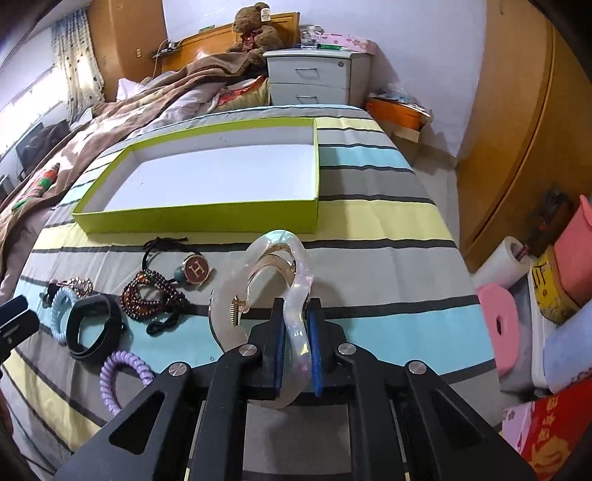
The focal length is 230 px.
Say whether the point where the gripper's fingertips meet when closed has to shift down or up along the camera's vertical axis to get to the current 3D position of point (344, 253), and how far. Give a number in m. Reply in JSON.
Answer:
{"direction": "up", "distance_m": 0.033}

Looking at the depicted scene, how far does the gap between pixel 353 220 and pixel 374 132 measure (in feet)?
0.615

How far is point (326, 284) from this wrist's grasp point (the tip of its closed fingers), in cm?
2.8

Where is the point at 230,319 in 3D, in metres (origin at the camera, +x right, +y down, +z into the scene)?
(-0.032, 0.035, 0.107)

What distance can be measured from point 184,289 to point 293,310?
88 mm

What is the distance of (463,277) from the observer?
5.45 inches

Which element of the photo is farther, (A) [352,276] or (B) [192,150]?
(B) [192,150]

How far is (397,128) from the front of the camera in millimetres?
940

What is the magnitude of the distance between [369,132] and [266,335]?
11.78 inches

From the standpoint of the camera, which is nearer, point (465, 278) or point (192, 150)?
point (465, 278)

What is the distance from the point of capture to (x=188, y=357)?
0.380 ft

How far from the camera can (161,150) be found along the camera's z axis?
26.0 centimetres

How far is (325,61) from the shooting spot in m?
0.682

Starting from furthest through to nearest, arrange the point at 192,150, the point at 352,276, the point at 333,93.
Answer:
the point at 333,93, the point at 192,150, the point at 352,276

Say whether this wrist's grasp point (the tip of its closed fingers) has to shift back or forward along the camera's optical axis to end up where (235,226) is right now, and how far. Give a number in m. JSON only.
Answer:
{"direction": "forward", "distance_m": 0.036}

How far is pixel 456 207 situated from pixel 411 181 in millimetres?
966

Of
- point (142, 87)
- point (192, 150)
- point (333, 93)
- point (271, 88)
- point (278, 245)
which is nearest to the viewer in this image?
point (278, 245)

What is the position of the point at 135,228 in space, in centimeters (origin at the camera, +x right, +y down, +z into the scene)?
(-14.9, -1.8, 17.5)

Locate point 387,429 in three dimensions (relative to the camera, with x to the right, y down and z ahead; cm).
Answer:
(2.4, 4.7, 4.2)

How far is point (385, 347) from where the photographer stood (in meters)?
0.116

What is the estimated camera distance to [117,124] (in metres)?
0.692

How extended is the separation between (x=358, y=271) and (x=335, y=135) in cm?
20.6

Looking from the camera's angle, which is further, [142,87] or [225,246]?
[142,87]

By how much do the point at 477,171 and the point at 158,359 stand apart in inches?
41.73

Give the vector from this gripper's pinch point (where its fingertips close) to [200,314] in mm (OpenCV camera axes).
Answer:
(-61, 6, 5)

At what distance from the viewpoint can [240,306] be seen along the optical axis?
0.369 ft

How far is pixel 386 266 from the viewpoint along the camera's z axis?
0.149 metres
